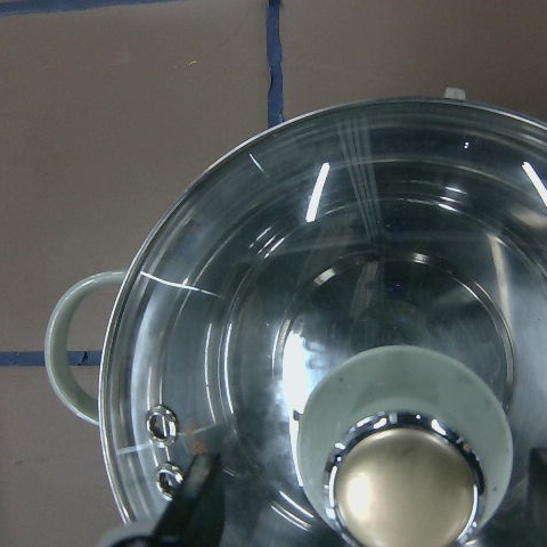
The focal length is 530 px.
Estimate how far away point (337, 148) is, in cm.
21.2
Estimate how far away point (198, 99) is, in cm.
34.0
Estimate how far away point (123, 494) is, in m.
0.21
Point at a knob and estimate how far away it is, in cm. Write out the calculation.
Position in the image: (409, 490)
Edge pixels: (332, 487), (478, 487)
Size in pixels = 478 - 332 = 146 px
Actual size ≈ 4.0 cm
Distance = focal length × actual size / size in pixels = 530 × 4.0 / 146 = 14.5 cm
